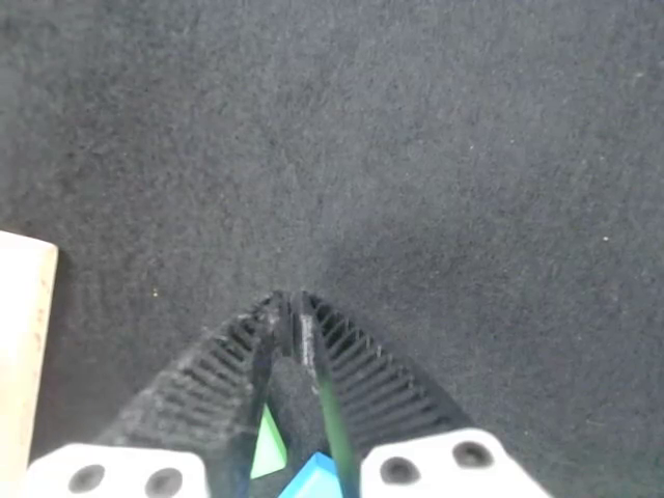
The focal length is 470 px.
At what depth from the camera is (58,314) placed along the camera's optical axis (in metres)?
0.141

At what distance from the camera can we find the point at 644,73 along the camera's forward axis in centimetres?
13.3

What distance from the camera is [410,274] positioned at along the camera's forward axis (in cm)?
14.2

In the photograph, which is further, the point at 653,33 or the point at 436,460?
the point at 653,33

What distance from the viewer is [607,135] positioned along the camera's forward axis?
0.446 feet

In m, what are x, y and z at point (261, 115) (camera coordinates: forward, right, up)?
(0.132, -0.018, 0.035)

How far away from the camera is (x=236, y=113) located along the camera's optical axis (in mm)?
132

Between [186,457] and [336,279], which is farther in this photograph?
[336,279]

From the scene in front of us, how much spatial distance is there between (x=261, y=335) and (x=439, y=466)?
4.8 centimetres

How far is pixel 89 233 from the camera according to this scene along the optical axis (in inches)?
5.38

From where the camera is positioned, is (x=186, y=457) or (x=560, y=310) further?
(x=560, y=310)

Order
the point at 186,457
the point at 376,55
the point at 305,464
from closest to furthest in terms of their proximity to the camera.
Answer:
the point at 186,457
the point at 376,55
the point at 305,464

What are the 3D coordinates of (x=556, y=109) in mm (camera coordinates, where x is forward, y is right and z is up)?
(134, 65, 38)

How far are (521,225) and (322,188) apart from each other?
0.060 metres

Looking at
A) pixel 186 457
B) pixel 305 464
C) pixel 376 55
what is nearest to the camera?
pixel 186 457

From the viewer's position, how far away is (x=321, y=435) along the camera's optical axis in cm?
15.1

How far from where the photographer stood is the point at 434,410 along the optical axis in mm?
87

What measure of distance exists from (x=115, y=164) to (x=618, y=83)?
0.471 feet

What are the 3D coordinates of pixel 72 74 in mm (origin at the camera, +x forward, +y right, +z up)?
(128, -69, 45)

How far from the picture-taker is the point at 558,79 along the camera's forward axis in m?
0.133

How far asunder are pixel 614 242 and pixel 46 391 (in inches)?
7.05

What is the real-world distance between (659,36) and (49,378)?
20.4 cm

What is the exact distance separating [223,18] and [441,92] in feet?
0.205
